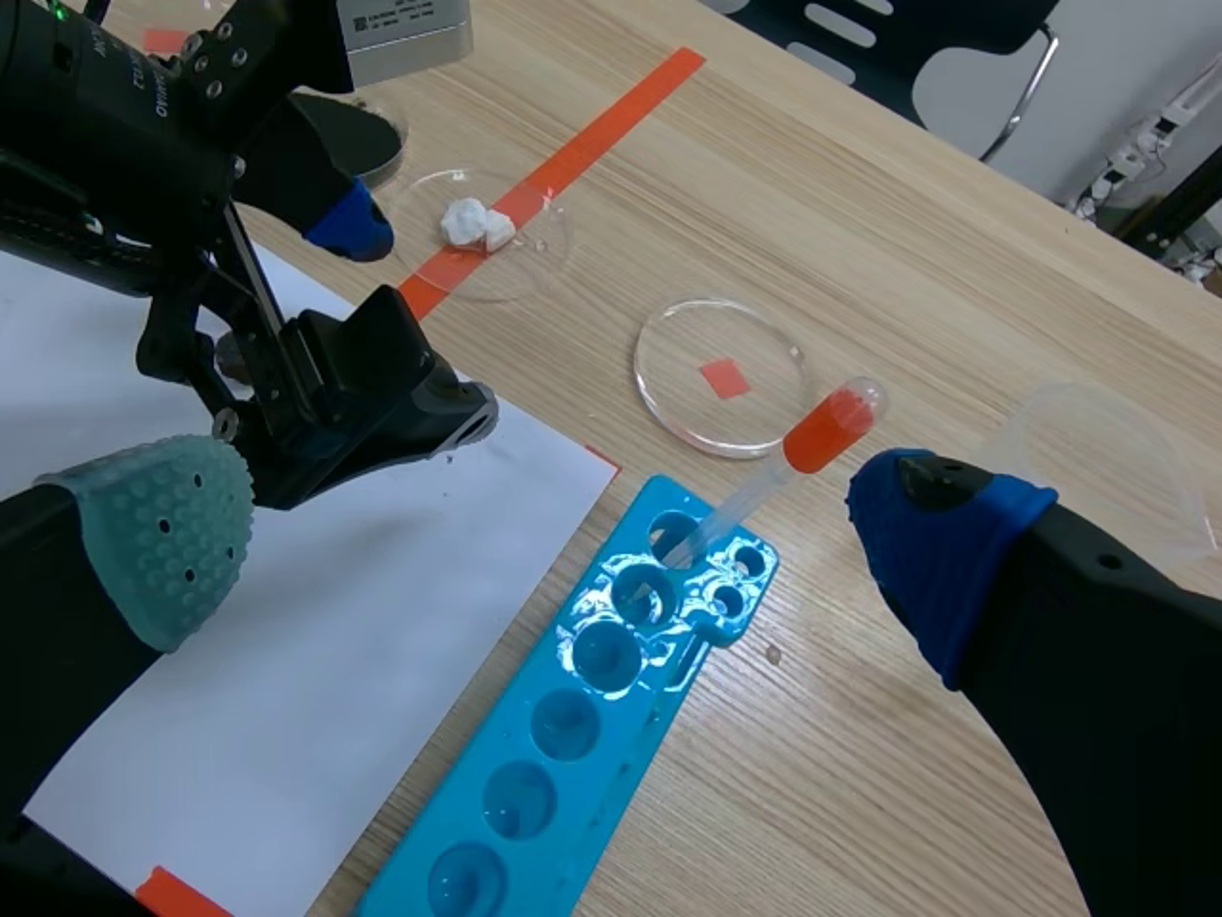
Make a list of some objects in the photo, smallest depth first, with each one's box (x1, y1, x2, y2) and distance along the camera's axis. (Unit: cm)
1. blue test tube rack: [357, 476, 779, 917]; 20.5 cm
2. white paper sheet: [0, 256, 613, 917]; 24.2 cm
3. white cotton ball: [441, 199, 489, 248]; 36.6 cm
4. white cotton ball: [485, 210, 516, 252]; 37.1 cm
5. clear petri dish: [634, 298, 817, 458]; 37.2 cm
6. clear petri dish: [376, 168, 571, 302]; 38.0 cm
7. clear petri dish: [972, 384, 1216, 573]; 41.3 cm

